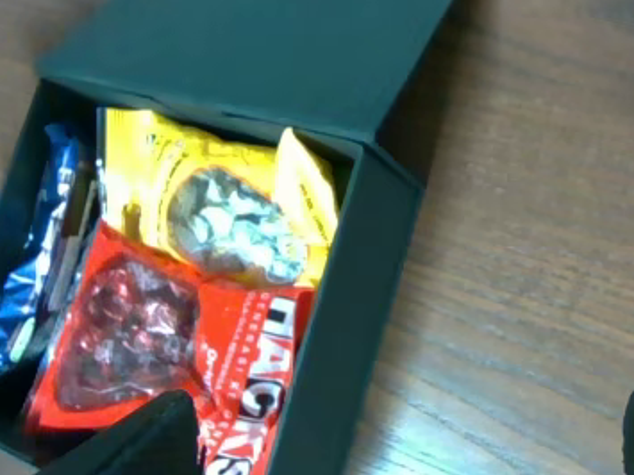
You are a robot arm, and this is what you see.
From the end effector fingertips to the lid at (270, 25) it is 25.3 centimetres.
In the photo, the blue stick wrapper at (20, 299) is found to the left of the gripper.
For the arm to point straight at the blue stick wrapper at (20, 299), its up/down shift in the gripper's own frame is 8.9 centimetres down.
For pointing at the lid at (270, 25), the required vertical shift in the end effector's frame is up.
